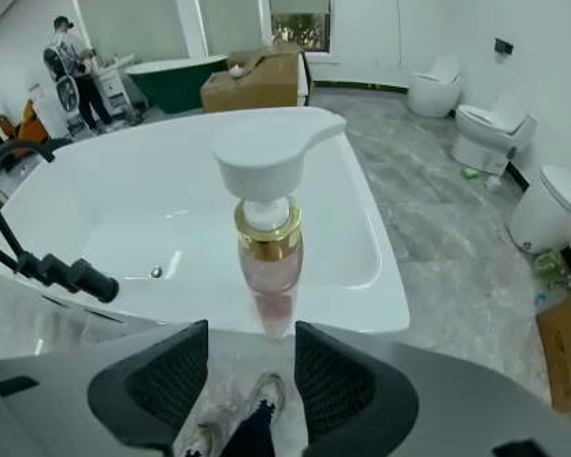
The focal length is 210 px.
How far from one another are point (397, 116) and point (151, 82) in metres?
2.72

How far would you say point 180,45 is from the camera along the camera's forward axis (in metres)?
1.93

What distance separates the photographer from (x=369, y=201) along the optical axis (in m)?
0.42

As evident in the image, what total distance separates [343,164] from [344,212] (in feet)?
0.48

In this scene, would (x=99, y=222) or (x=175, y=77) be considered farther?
(x=175, y=77)

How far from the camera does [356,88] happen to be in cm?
246.4

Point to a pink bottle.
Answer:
(269,256)

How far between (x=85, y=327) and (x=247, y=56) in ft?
8.20

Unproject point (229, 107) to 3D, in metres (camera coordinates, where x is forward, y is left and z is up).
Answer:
(1.390, 0.404, 0.926)

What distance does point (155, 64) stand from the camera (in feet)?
6.06

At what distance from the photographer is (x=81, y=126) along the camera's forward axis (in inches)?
88.27

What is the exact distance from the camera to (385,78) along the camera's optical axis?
7.580ft

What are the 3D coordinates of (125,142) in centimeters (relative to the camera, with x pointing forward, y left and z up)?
(68.7, 67.8, 37.4)

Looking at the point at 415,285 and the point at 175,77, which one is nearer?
the point at 415,285

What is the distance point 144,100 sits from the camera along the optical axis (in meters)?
2.21

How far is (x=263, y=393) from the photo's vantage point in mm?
585

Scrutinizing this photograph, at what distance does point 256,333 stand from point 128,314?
0.677 ft

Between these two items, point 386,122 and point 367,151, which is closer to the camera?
point 367,151
